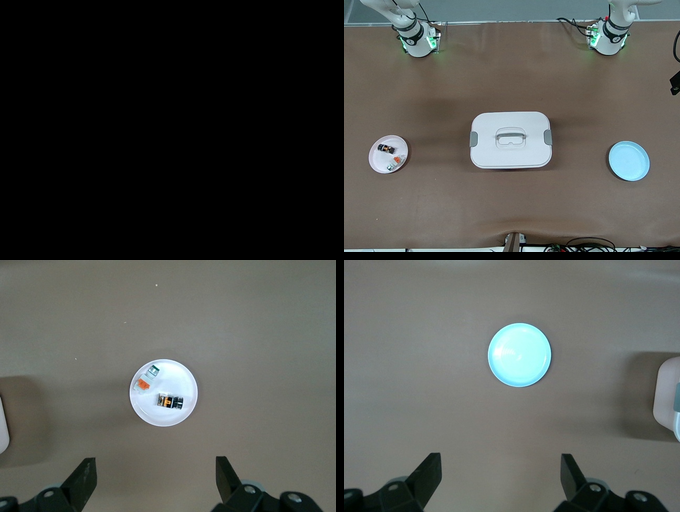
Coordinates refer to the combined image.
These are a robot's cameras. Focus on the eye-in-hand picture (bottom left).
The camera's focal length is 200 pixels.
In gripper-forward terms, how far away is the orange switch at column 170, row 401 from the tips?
37.6 cm.
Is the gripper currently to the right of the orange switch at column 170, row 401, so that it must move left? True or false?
False.
